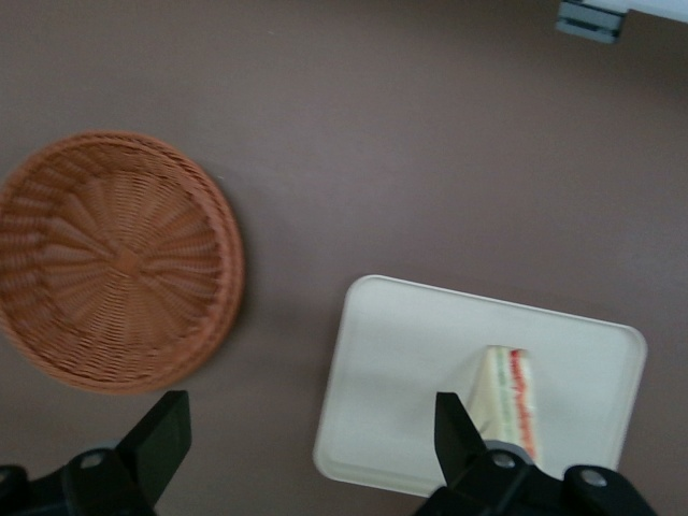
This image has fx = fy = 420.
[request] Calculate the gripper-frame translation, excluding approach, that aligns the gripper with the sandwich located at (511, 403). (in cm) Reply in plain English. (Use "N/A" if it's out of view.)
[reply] Adjust 20.0 cm right and 15.5 cm down.
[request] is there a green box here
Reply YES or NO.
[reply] NO
